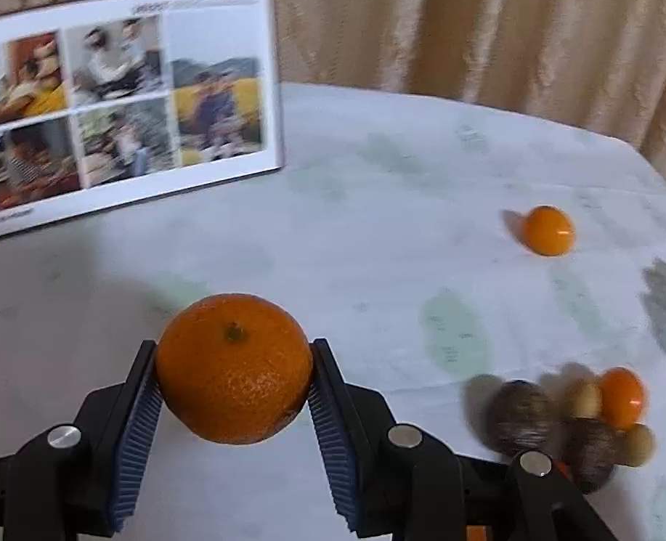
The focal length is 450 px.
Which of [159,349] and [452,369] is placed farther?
[452,369]

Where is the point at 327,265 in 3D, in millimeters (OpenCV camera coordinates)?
(-3, -3, 278)

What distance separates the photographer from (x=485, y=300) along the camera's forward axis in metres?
0.29

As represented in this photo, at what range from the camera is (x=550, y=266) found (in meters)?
0.33

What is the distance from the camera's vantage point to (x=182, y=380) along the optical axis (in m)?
0.10

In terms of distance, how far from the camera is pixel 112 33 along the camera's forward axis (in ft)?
0.72

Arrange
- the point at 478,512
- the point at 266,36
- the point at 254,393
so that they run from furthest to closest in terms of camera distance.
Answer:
the point at 266,36
the point at 254,393
the point at 478,512

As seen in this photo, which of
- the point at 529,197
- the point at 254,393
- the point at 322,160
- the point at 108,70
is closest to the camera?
the point at 254,393

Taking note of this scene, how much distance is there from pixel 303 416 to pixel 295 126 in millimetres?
266

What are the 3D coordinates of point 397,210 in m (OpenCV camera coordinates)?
(0.049, -0.044, 0.332)

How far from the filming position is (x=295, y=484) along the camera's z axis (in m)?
0.18

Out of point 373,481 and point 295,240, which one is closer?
point 373,481

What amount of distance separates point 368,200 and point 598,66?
0.74 m

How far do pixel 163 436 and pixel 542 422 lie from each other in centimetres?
18.5

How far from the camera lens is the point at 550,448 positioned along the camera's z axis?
0.712 feet

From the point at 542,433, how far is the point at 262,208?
0.748 feet

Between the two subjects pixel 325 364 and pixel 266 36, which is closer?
pixel 325 364

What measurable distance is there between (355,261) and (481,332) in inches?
3.64

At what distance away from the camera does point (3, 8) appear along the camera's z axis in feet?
1.15

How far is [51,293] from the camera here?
0.709 ft

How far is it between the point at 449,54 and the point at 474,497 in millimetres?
684

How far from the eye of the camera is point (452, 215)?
1.124 ft

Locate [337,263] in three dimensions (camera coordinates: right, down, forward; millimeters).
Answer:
(3, -5, 282)
